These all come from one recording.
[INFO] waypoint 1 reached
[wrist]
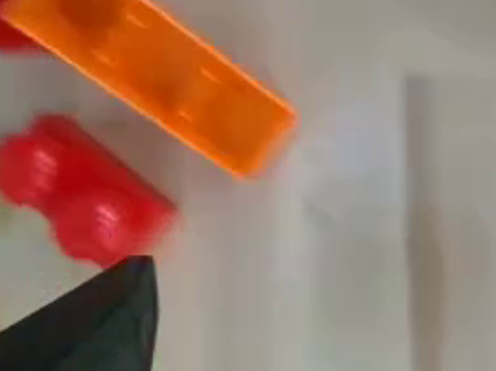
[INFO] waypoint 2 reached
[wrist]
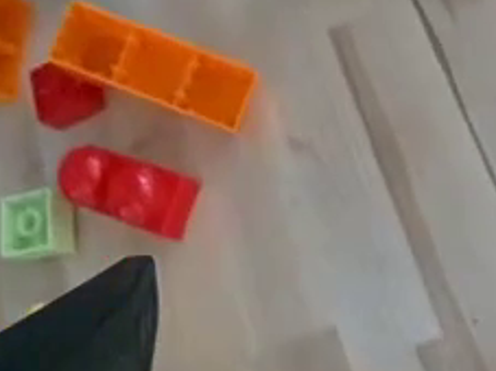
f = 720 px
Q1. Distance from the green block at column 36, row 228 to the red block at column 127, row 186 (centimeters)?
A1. Roughly 6.7 centimeters.

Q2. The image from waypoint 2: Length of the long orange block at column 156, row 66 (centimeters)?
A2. 9.6 centimeters or so.

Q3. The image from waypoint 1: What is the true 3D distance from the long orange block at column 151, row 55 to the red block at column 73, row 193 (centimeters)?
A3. Estimated: 5.6 centimeters.

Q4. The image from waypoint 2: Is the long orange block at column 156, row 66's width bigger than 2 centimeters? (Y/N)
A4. Y

